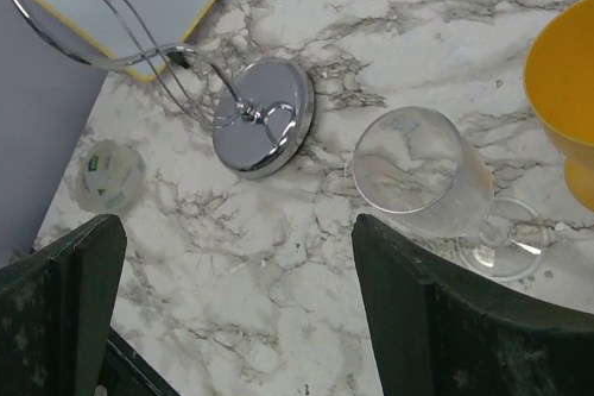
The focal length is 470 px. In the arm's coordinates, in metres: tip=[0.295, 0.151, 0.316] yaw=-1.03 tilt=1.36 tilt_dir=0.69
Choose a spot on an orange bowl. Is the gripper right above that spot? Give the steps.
Orange bowl: at (576, 77)
Where the gripper would land: (474, 315)
Gap right in the picture ≈ 0.109 m
Gap up in the picture ≈ 0.108 m
Picture right, in the arm's axes = (cos(yaw), sin(yaw)) = (cos(-1.03), sin(-1.03)) = (0.515, -0.857)
Picture up, in the arm's axes = (-sin(yaw), cos(yaw)) = (0.857, 0.515)
Move = gap right · picture right + gap up · picture up = 0.109 · (0.515, -0.857) + 0.108 · (0.857, 0.515) = (0.149, -0.038) m
Target = tip + move = (0.295, 0.151) + (0.149, -0.038) = (0.444, 0.113) m
Length of the move = √(0.149² + (-0.038)²) = 0.154 m
Lined up (within 0.02 m)? 0.154 ≥ 0.02, so no
